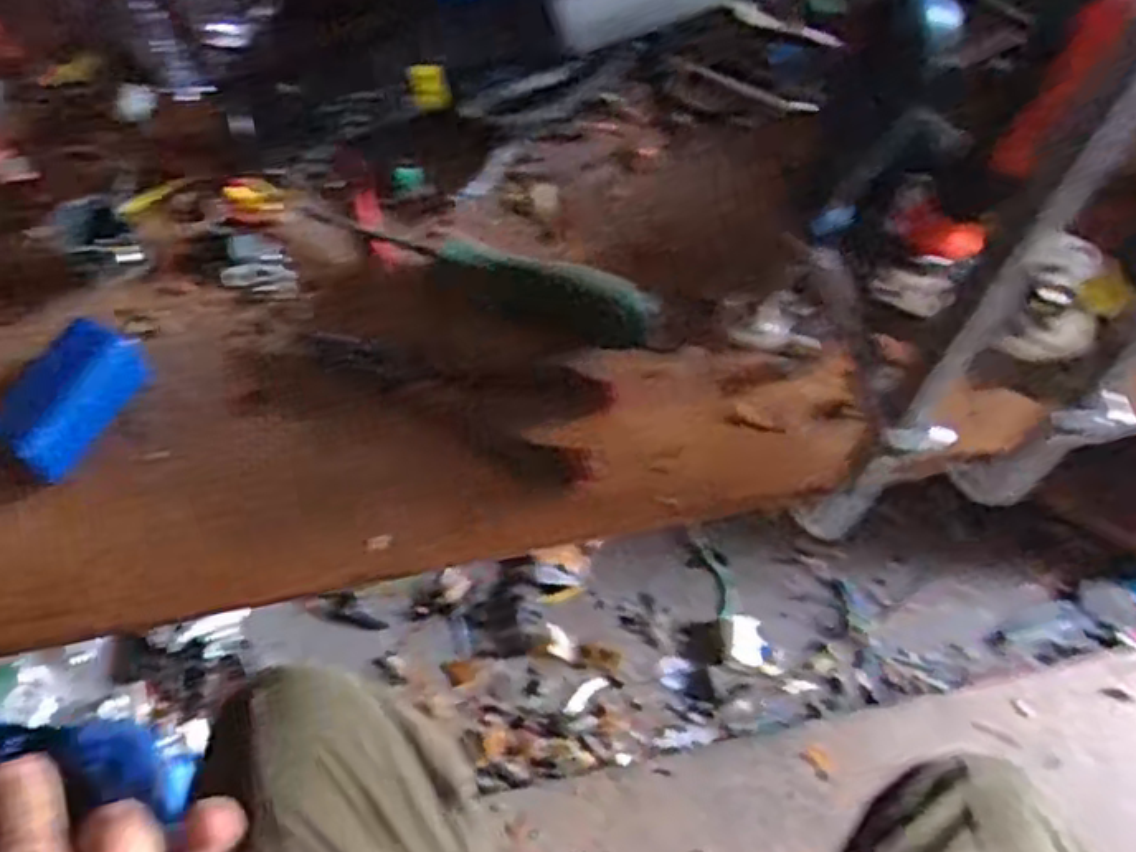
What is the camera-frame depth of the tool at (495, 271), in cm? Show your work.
Edge pixels: (300, 201), (657, 330)
True span across the view ≈ 18.5 cm
Span in pixels = sqrt((657 - 300)^2 + (330 - 201)^2) = 380 px
Focal length ≈ 990 px
Depth = focal length * true span / span in pixels = 990 * 18.5 / 380 = 48.2 cm
